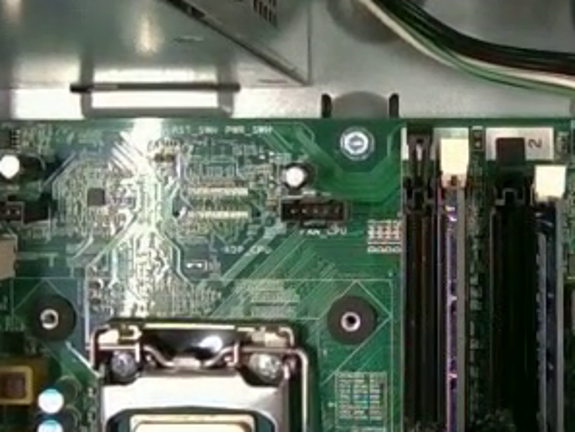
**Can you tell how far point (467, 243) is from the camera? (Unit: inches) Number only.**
6.9

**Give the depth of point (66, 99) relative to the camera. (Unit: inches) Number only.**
8.1

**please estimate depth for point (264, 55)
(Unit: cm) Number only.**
15.0

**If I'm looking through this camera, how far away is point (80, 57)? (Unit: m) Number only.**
0.149

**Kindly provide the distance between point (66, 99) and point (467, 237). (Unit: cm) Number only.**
10.8

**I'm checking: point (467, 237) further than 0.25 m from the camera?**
no

